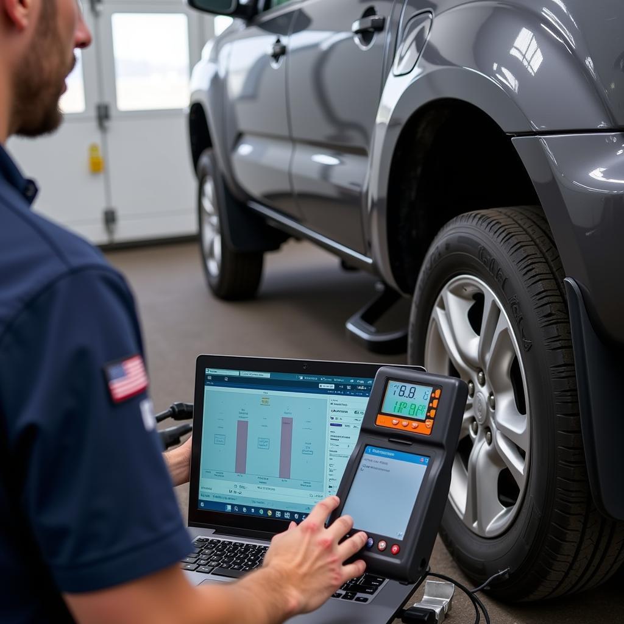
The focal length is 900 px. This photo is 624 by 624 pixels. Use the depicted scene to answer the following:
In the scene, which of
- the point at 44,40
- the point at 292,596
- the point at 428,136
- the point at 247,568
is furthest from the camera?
the point at 428,136

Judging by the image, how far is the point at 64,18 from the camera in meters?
0.88

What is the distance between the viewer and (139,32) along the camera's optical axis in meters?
6.21

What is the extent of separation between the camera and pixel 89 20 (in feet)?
19.7

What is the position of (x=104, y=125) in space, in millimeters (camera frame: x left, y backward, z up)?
(1419, -6184, 1277)

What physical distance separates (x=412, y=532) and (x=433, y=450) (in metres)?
0.13

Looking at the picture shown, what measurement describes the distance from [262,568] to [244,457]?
0.58 m

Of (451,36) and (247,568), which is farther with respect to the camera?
(451,36)

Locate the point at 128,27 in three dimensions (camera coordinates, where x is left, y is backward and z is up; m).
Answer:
(1.25, -6.17, 1.94)

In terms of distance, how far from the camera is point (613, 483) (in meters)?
1.59

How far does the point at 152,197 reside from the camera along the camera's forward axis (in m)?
6.43

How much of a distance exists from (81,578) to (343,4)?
215cm

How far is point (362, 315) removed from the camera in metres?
2.97

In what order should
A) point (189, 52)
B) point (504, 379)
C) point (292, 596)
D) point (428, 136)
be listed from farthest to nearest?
1. point (189, 52)
2. point (428, 136)
3. point (504, 379)
4. point (292, 596)

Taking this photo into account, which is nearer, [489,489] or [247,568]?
[247,568]

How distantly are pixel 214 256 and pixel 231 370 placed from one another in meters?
2.96

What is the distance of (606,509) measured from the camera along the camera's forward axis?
1.60 meters

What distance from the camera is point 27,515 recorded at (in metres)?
0.83

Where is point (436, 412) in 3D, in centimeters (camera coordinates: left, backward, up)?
(-19, -136, -15)

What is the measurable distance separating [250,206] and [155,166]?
2.73 meters

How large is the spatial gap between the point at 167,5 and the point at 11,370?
5934 mm

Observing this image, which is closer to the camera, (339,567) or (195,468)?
(339,567)

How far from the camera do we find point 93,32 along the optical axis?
19.6 ft
